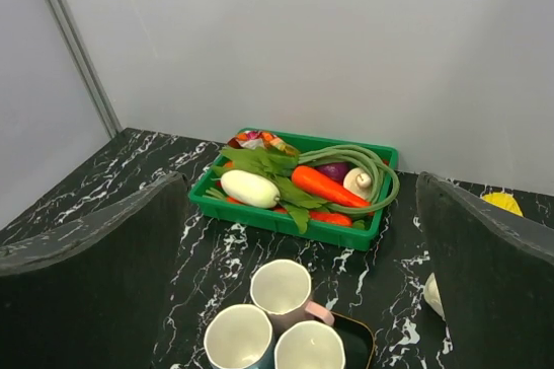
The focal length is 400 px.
Which direction should the gripper move sideways to give the pink cup at (282, 286) a wide berth?
Answer:
right
Based on the image, should the gripper go left or right to approach the light blue cup at (239, 337)?
Answer:
left
